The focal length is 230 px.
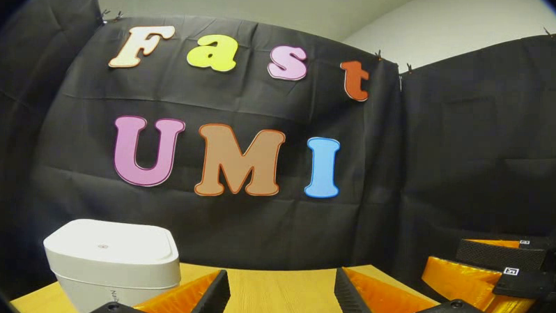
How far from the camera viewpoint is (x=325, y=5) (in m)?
1.495

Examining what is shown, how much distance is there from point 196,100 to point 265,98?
0.277 meters

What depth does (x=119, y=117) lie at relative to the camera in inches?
27.52

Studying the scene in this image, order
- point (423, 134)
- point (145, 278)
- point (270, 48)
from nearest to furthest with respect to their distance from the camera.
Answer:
point (145, 278)
point (423, 134)
point (270, 48)

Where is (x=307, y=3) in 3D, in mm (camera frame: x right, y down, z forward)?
(251, -1572, 1517)

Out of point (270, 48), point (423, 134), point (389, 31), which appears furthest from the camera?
point (389, 31)

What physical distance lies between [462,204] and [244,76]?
1.087 m

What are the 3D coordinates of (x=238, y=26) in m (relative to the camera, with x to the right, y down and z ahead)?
(-0.196, -0.726, 0.894)

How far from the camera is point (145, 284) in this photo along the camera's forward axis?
0.187 meters

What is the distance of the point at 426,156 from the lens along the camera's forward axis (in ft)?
2.600

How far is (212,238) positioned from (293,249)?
0.350 m

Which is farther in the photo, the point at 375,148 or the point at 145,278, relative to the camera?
the point at 375,148

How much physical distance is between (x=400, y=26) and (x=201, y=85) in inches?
56.08

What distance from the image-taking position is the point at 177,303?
82 millimetres

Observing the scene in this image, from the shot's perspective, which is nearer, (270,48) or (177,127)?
(177,127)

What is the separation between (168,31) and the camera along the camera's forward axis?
31.03 inches

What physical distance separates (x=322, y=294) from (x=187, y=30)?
1.334 metres

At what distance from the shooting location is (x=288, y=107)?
90.0 cm

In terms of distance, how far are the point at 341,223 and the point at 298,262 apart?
274 mm

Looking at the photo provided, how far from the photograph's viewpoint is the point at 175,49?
2.599ft

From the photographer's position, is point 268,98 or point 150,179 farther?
point 268,98

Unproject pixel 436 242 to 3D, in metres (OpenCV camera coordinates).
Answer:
(0.659, 0.400, 0.675)

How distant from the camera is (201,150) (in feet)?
2.589
